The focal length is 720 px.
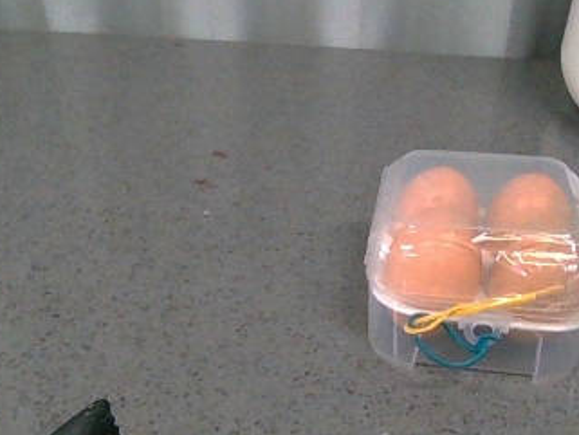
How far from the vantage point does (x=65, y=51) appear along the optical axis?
73.9 centimetres

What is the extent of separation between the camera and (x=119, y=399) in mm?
291

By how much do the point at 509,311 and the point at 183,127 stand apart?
1.114 feet

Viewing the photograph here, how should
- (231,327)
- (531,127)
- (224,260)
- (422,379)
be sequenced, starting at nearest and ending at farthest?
(422,379)
(231,327)
(224,260)
(531,127)

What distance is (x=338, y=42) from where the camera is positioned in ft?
2.519

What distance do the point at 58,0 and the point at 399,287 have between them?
2.046ft

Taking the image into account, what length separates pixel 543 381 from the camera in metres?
0.298

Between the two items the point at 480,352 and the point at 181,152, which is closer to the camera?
the point at 480,352

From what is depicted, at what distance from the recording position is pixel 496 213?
0.323 m

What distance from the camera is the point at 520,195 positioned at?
0.327 metres

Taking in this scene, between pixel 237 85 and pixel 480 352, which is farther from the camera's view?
pixel 237 85

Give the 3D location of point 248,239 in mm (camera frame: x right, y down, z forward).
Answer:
(-23, 13, 406)

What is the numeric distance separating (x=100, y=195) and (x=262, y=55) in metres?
0.338

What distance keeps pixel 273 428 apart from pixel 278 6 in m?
0.567

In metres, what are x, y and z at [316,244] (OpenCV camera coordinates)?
(0.016, 0.015, 0.402)

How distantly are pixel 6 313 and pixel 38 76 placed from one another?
0.374 m

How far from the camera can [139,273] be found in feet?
1.231

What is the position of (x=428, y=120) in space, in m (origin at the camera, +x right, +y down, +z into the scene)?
(0.113, -0.078, 0.585)

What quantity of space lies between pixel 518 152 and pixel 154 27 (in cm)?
43.5

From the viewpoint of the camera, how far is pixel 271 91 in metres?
0.640

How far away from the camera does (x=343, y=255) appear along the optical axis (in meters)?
0.392

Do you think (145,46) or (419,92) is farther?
(145,46)

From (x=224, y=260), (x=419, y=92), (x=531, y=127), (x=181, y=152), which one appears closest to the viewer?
(x=224, y=260)
